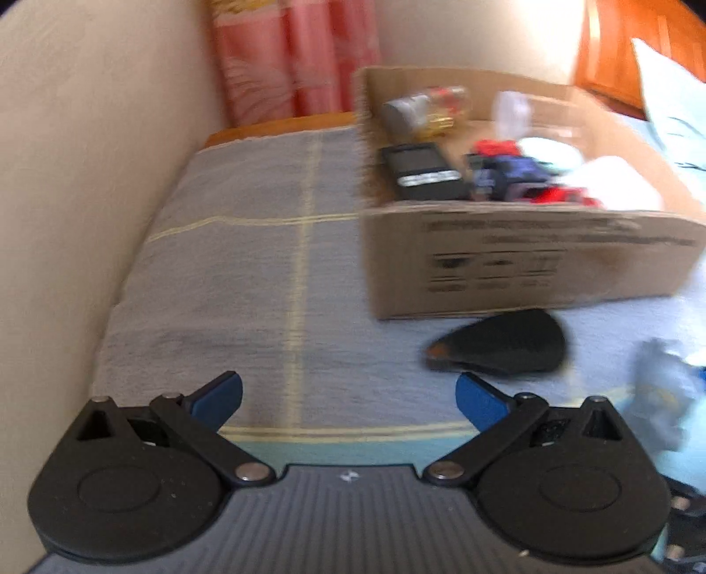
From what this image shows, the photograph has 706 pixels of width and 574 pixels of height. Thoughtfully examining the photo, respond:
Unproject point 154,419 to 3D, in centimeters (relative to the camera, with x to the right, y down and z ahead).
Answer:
(-5.8, 3.6, 8.0)

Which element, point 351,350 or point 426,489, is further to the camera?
point 351,350

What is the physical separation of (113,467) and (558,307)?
0.729 feet

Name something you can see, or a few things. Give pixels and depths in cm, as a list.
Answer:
- wall (88, 177): 17.7 cm
- curtain (300, 58): 36.7 cm
- box (530, 261): 13.9 cm

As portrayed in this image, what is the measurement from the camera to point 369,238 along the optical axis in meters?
0.130

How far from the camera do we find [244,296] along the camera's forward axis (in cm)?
19.5

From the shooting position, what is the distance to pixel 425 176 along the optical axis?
0.212m

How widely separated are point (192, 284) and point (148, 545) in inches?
7.40

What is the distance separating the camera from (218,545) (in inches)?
1.49

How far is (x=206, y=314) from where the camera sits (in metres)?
0.187

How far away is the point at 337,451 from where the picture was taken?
14.2cm

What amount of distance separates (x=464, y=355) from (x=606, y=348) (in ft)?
0.338

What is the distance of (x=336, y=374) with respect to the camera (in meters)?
0.165

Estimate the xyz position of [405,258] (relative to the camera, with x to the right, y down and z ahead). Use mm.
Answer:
(24, -17, 138)

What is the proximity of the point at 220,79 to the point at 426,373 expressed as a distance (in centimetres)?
48.3

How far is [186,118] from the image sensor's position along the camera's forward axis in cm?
31.2

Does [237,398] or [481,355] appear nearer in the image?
[237,398]

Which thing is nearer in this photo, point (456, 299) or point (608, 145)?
point (456, 299)
